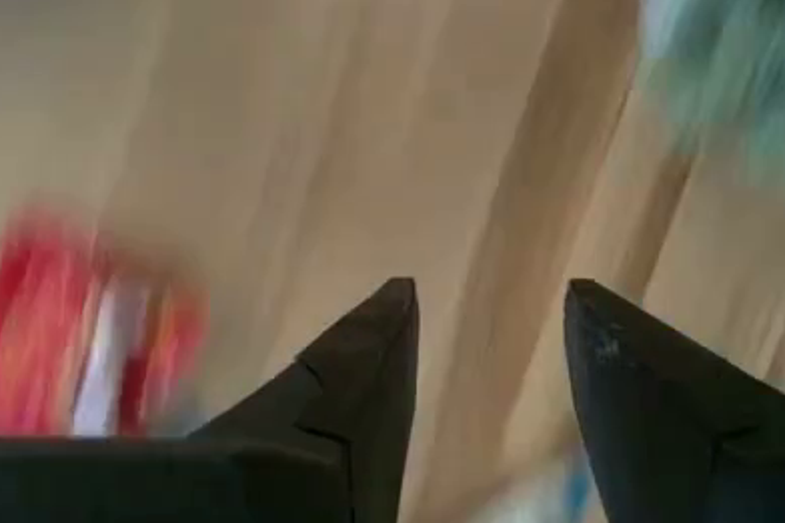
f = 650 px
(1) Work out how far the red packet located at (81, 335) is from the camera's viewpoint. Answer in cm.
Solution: 21.4cm
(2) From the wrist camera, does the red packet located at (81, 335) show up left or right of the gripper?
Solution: left
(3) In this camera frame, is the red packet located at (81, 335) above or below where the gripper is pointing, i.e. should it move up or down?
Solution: down
